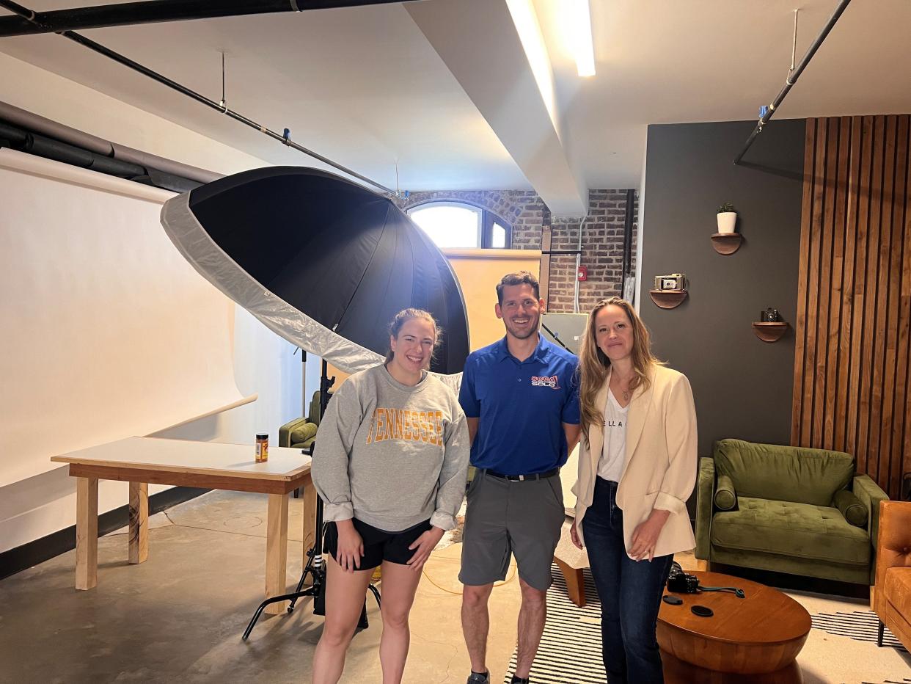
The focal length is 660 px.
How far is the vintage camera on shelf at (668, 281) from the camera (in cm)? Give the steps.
Endpoints: (654, 282), (686, 281)
Physical span ≈ 24.6 cm
Span in pixels = √((686 - 654)² + (282 - 281)²) = 32 px
Distance = focal length · physical span / span in pixels = 660 · 24.6 / 32 = 507.4 cm
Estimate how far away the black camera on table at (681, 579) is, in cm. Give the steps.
Endpoints: (667, 581), (699, 581)
Physical span ≈ 14.6 cm
Span in pixels = 699 - 667 = 32 px
Distance = focal length · physical span / span in pixels = 660 · 14.6 / 32 = 301.1 cm
